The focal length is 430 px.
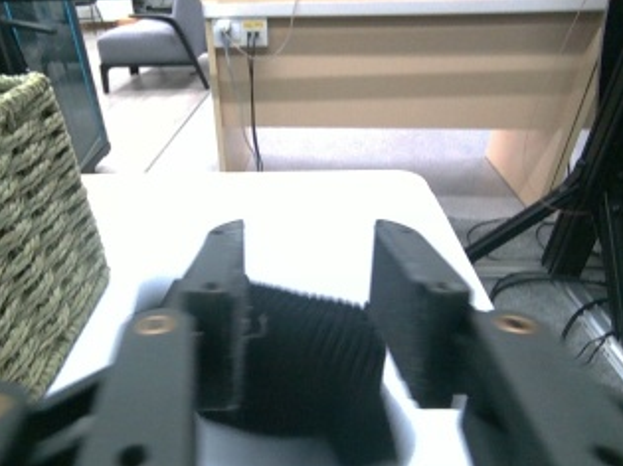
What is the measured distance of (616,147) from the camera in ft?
3.570

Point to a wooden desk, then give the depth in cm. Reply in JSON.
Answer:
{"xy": [392, 77], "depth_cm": 139.5}

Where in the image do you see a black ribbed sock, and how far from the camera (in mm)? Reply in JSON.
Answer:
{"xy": [307, 370], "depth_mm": 128}

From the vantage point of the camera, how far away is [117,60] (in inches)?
114.42

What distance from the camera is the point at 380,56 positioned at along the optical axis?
135.4cm

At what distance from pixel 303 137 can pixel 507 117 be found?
1.087 m

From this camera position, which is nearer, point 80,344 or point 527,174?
point 80,344

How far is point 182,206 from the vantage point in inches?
13.04

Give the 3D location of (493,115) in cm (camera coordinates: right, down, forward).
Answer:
(59.9, -39.1, 147.6)

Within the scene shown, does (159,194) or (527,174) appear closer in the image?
(159,194)

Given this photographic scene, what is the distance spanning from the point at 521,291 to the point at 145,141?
75.60 inches

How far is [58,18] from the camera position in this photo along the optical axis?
1.520m

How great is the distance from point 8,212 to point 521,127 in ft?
5.289

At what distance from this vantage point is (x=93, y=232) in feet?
0.750

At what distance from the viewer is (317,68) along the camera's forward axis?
4.484 ft

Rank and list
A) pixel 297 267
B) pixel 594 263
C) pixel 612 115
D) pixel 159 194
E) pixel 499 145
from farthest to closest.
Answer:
pixel 499 145 → pixel 594 263 → pixel 612 115 → pixel 159 194 → pixel 297 267

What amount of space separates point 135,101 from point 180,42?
0.523m

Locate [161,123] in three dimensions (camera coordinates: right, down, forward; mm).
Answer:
(-903, -659, 2510)

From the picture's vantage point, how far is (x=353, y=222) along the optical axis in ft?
1.024
